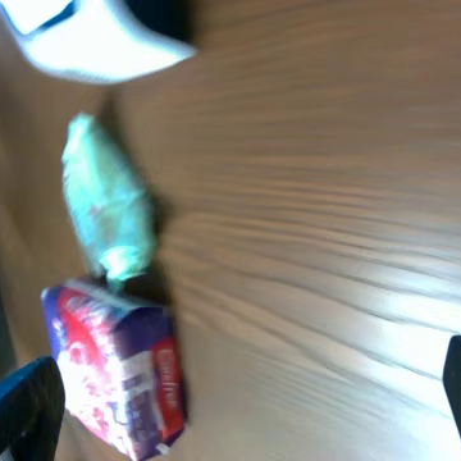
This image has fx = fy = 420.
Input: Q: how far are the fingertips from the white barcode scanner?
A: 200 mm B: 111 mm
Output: A
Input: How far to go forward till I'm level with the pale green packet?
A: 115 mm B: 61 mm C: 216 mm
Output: C
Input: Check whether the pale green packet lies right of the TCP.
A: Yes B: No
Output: B
